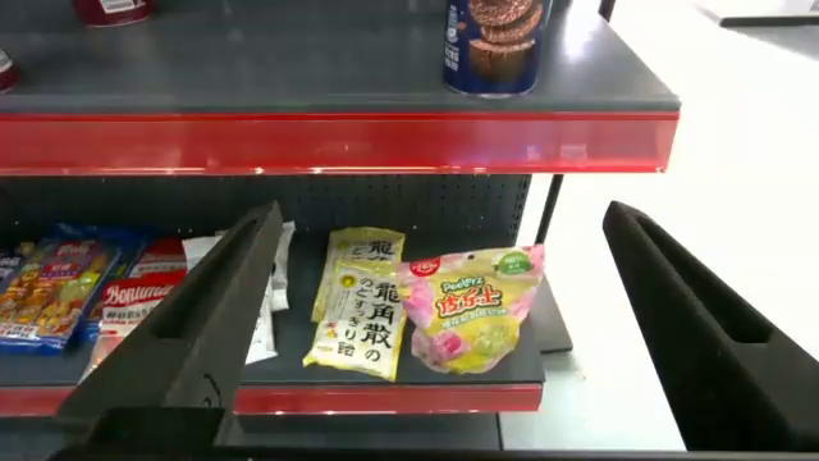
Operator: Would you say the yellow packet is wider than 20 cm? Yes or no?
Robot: no
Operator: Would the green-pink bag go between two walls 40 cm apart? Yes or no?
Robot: yes
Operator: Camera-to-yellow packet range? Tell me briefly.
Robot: Depth: 65.4 cm.
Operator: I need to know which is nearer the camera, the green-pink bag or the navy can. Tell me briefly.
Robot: The navy can is the nearer one.
